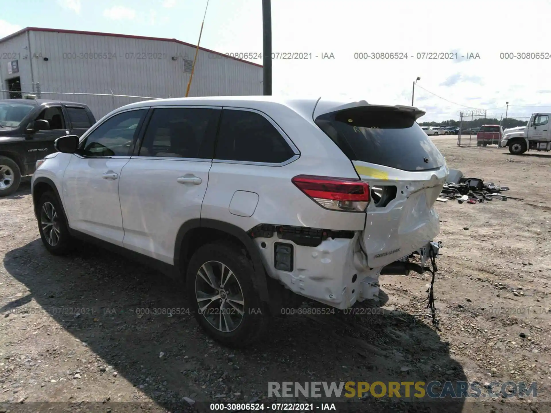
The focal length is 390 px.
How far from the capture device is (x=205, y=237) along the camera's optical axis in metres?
3.07

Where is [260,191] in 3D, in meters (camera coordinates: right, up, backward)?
(-0.10, 0.10, -2.61)

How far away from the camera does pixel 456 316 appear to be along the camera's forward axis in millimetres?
3662

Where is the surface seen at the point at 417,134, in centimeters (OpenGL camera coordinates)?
(114, 58, -313)

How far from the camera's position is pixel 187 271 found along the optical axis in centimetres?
317

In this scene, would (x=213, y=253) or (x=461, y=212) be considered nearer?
(x=213, y=253)

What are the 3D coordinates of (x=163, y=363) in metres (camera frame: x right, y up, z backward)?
(-0.82, -1.15, -2.86)

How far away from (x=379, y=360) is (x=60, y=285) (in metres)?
3.25

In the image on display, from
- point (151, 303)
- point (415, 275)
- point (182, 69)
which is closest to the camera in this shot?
point (151, 303)

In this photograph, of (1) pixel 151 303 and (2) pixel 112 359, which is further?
(1) pixel 151 303

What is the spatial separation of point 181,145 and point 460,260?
385 centimetres

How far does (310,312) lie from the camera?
360cm

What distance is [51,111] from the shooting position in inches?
340

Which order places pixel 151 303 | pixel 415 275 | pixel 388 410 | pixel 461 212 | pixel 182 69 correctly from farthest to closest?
pixel 182 69
pixel 461 212
pixel 415 275
pixel 151 303
pixel 388 410

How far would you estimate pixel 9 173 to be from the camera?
26.4 feet

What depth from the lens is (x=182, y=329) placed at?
10.8ft

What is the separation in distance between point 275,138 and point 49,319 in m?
2.56

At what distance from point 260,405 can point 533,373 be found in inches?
79.8

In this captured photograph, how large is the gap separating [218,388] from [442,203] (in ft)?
23.4

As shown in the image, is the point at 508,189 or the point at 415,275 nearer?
the point at 415,275

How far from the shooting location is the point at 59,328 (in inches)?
129

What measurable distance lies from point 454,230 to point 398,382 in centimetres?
430

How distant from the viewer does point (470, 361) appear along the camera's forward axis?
3.00 meters
